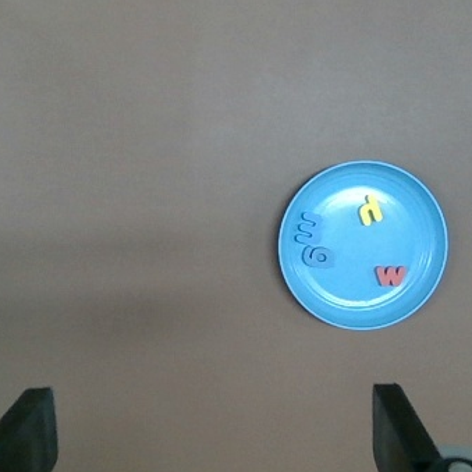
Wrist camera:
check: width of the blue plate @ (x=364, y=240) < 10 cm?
no
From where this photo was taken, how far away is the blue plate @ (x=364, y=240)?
64.3 cm
